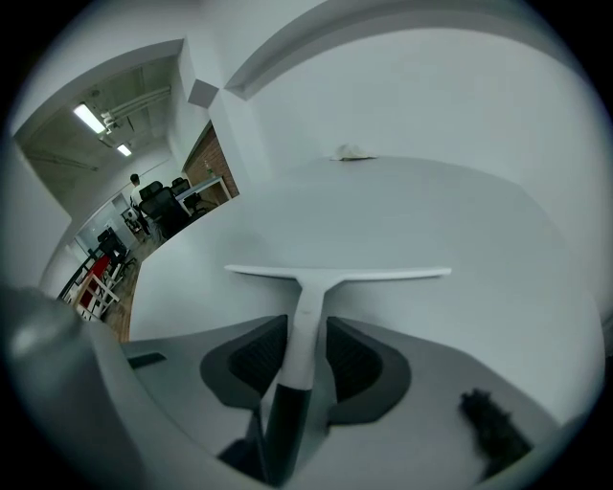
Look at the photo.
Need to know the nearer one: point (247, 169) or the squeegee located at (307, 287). squeegee located at (307, 287)
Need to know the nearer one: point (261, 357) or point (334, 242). point (261, 357)
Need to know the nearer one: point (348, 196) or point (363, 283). point (363, 283)
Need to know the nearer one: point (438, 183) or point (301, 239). point (301, 239)
